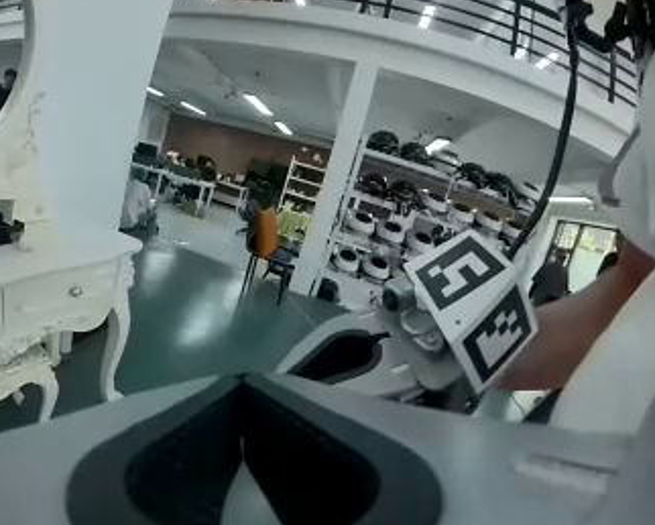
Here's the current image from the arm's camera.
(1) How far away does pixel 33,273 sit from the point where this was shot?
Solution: 49.9 cm
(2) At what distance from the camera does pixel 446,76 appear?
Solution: 309.4 cm
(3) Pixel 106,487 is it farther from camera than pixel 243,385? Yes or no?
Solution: no
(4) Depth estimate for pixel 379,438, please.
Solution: 7.6 cm
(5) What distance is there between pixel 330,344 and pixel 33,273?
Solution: 71.5 cm
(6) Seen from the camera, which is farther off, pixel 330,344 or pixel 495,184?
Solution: pixel 495,184
